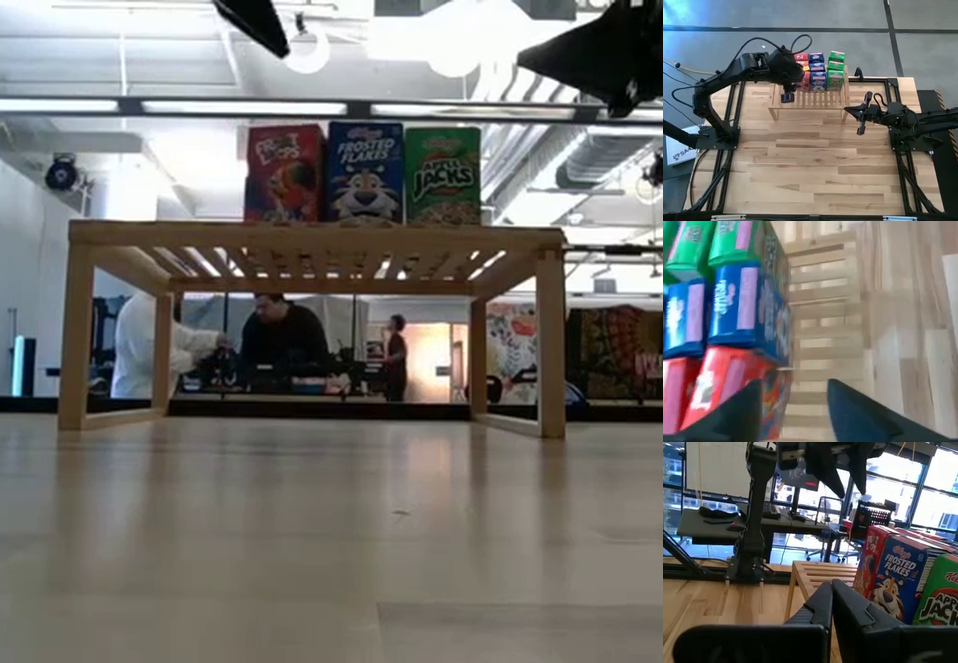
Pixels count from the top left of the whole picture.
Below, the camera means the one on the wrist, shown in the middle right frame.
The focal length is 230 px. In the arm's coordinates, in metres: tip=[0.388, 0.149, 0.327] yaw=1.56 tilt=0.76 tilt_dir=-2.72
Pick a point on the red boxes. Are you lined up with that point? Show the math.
Red boxes: at (670, 394)
Going straight down, the gripper lands at: (854, 417)
Gap right in the picture ≈ -0.111 m
Gap up in the picture ≈ 0.008 m
Picture right, in the arm's axes = (cos(yaw), sin(yaw)) = (cos(1.56), sin(1.56)) = (0.011, 1.000)
Picture up, in the arm's axes = (-sin(yaw), cos(yaw)) = (-1.000, 0.011)
Move = gap right × picture right + gap up × picture up = -0.111 × (0.011, 1.000) + 0.008 × (-1.000, 0.011) = (-0.009, -0.111) m
New position = tip + move = (0.388, 0.149) + (-0.009, -0.111) = (0.379, 0.038) m
Length of the move = √((-0.009)² + (-0.111)²) = 0.111 m
Lined up (within 0.02 m)? 0.111 ≥ 0.02, so no
